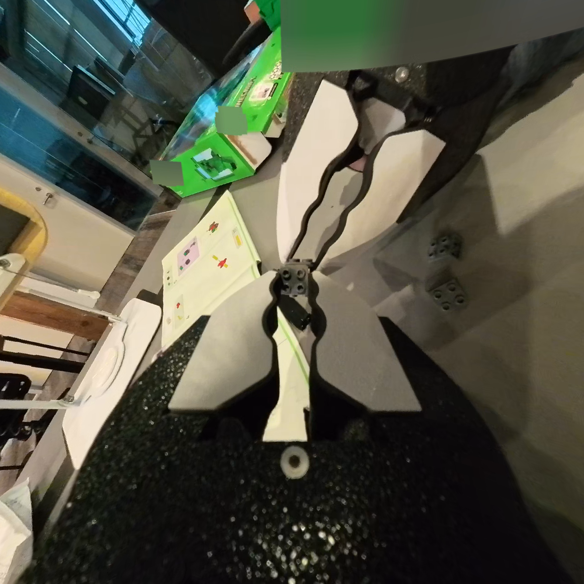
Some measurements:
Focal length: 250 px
[request] Which of these is closer to the viewer: the point at (x=67, y=144) or the green box at (x=221, y=151)?
[reply] the green box at (x=221, y=151)
[request] how far away is the point at (x=42, y=521) from the white tray at (x=104, y=373)
Measure in centimeters.
[reply] 17 cm
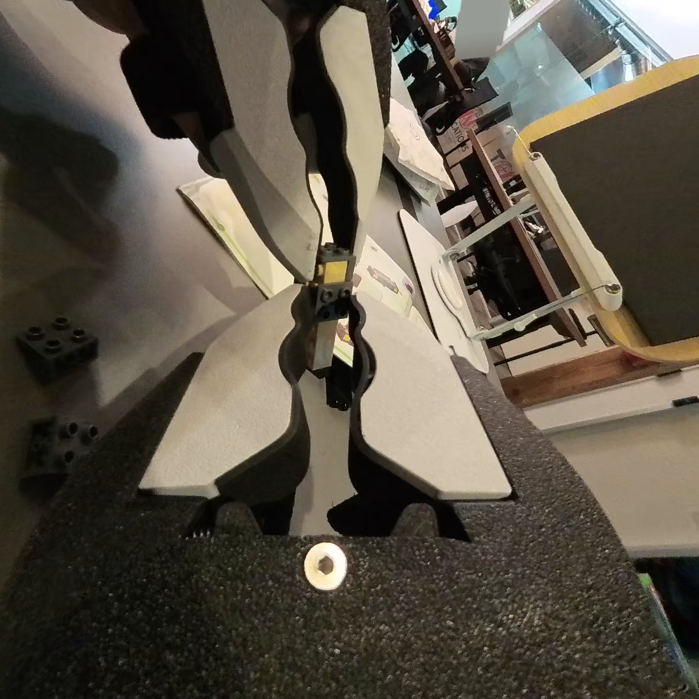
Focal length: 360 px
[request] Which of these is closer to the viewer: the point at (x=333, y=386) or the point at (x=321, y=299)?
[reply] the point at (x=321, y=299)
[request] how far away is the little build at (x=331, y=299) from the gold block at (x=335, y=271)
Measure in centimeters.
[reply] 1 cm
